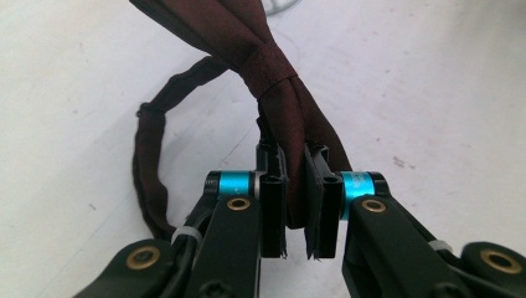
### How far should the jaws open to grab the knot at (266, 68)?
1.6 cm.

